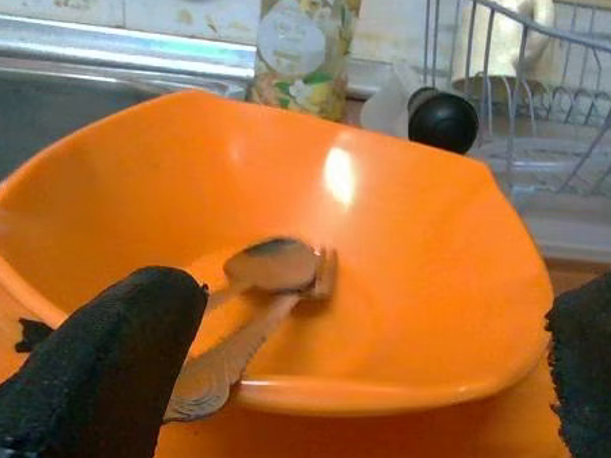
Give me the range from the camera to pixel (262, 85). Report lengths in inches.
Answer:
18.6 inches.
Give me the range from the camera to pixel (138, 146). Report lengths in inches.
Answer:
9.7 inches.
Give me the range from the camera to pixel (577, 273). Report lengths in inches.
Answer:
12.1 inches.
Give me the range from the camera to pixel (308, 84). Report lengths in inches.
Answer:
17.8 inches.
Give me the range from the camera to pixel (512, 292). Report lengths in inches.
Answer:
7.3 inches.
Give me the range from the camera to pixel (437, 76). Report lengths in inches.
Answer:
21.7 inches.
